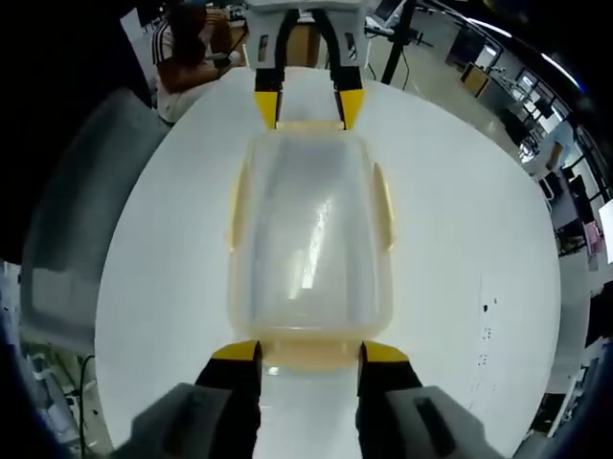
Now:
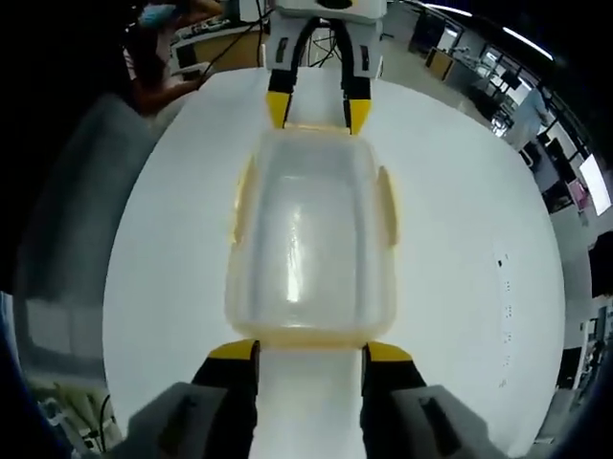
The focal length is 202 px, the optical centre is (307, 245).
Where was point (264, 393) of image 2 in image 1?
hidden
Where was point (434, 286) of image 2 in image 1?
[401, 317]
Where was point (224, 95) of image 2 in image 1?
[232, 94]
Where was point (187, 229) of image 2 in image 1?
[177, 229]
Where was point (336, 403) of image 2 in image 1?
[281, 405]
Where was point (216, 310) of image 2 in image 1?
[192, 305]
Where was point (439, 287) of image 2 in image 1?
[406, 319]
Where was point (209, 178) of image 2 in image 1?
[201, 183]
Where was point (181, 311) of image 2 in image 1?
[164, 301]
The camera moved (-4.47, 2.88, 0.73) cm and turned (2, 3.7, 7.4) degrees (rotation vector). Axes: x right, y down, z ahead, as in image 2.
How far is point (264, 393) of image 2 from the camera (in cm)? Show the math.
Same point in image 1: hidden, so can't triangulate
Depth ≈ 15.3 cm
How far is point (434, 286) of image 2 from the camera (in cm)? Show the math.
Same point in image 1: (401, 317)
Lens distortion: too large to triangulate
Depth ≈ 20.1 cm
